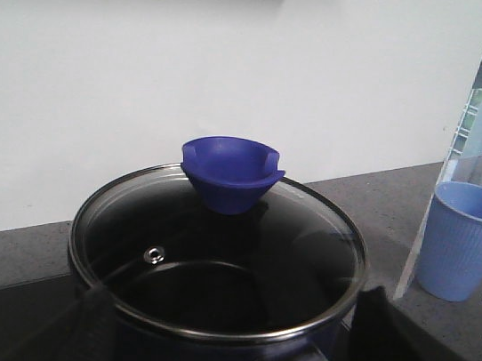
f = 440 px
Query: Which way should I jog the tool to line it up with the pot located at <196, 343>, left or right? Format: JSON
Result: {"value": "left"}
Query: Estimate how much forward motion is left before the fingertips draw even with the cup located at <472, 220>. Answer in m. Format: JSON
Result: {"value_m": 0.258}
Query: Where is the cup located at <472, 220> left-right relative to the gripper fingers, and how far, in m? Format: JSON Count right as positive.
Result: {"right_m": 0.212}
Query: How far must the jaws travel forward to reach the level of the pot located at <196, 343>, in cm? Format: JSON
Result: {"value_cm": 5.5}
